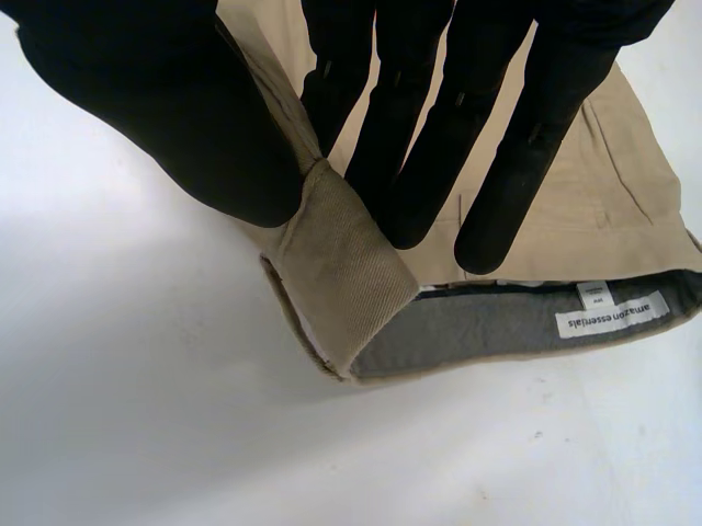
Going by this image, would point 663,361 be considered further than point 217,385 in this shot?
Yes

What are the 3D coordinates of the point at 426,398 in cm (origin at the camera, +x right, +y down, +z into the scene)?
(4.6, 8.1, 25.3)

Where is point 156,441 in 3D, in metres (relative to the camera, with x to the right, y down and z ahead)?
(-0.089, 0.085, 0.201)

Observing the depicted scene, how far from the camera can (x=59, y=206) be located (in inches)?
8.41

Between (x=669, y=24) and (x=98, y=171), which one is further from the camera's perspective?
(x=669, y=24)

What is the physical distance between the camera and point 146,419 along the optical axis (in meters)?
0.201

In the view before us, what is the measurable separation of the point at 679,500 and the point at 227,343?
32.9cm

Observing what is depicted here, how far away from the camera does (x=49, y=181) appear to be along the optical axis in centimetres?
21.5

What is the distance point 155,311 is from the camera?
0.711ft

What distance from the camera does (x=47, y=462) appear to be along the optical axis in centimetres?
18.5

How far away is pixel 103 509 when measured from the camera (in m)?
0.188

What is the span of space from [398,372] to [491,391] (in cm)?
6.7

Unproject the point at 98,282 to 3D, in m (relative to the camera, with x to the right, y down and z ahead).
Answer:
(-0.123, 0.011, 0.212)

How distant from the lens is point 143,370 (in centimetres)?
20.6

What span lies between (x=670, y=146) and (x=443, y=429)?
0.380 meters

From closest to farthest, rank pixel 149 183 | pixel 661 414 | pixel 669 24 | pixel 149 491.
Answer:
pixel 149 491, pixel 149 183, pixel 661 414, pixel 669 24

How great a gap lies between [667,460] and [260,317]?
1.008ft

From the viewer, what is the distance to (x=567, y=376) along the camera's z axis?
11.57 inches

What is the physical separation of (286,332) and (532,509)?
0.599ft

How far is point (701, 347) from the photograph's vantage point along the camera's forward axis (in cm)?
35.6

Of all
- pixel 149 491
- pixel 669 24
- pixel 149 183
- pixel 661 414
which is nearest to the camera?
pixel 149 491

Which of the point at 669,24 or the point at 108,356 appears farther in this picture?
the point at 669,24

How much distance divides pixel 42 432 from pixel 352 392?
0.146 m
